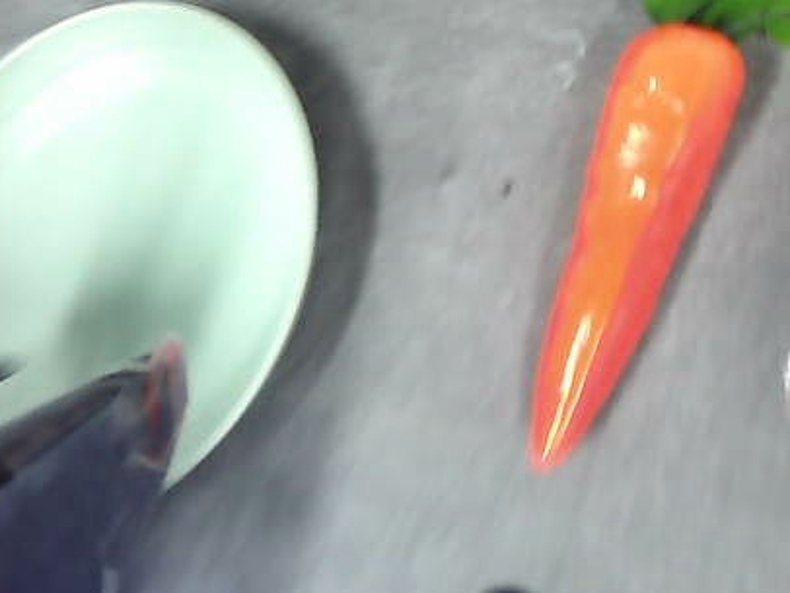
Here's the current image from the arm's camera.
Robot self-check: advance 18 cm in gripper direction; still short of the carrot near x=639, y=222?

No

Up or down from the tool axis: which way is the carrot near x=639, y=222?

Move the gripper down.

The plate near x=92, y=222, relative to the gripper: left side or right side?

It's left for the plate near x=92, y=222.

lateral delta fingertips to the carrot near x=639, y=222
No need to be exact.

Approximately 4 cm to the right.

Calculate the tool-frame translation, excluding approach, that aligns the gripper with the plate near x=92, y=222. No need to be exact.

Shift 16 cm to the left and 7 cm down.

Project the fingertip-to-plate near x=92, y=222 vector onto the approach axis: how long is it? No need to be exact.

I'd say 22 cm.

